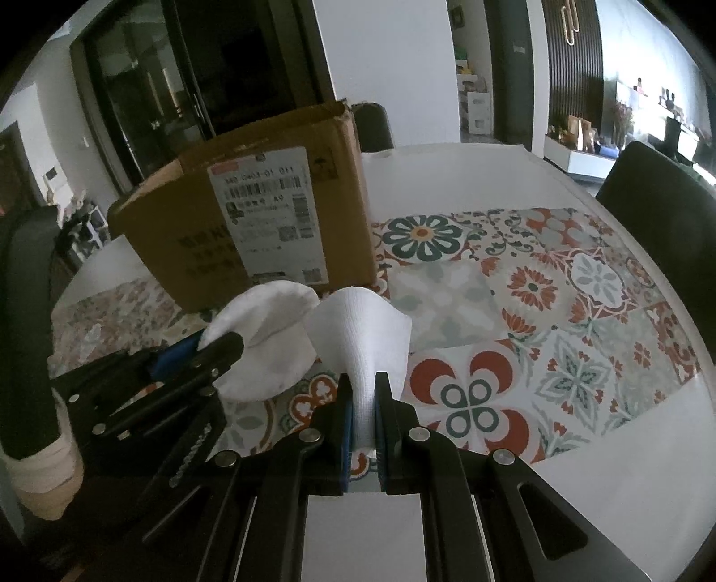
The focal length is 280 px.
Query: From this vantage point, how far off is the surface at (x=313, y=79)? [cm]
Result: 103.4
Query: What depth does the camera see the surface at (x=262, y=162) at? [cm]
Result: 15.9
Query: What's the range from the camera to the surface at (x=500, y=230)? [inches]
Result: 11.3
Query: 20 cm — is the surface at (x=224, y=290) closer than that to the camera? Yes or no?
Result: no
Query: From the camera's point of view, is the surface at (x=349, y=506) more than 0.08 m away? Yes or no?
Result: yes
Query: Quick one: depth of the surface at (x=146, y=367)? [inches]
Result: 4.6
